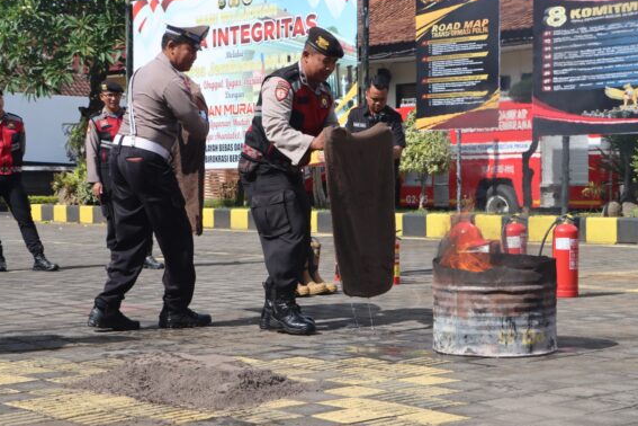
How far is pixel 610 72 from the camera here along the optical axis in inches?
630

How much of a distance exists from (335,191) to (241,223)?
47.4 feet

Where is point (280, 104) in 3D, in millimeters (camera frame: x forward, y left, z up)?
(7385, 222, 631)

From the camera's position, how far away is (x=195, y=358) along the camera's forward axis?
5.90 m

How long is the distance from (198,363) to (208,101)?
17250 mm

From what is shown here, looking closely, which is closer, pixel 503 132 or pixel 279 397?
pixel 279 397

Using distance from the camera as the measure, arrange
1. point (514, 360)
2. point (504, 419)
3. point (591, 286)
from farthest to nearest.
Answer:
point (591, 286) > point (514, 360) > point (504, 419)

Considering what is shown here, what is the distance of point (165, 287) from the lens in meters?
7.93

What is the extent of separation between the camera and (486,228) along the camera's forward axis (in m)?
7.87

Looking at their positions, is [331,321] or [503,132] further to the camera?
[503,132]

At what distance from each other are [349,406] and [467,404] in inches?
19.5

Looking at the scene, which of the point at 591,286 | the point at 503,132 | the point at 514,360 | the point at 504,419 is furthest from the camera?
the point at 503,132

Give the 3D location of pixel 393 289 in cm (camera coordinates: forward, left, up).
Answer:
(1038, -61, -62)

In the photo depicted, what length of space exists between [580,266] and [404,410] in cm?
796

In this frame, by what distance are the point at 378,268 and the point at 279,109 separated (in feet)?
3.57

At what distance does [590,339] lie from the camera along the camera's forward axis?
23.7 ft

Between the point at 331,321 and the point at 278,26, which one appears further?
the point at 278,26

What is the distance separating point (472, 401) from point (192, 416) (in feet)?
3.86

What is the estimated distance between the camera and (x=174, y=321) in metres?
7.85

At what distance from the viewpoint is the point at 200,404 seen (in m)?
5.29

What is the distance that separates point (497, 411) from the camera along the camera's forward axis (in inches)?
201

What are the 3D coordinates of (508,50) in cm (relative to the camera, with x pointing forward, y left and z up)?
(2550, -379, 326)

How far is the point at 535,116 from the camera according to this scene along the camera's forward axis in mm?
16760
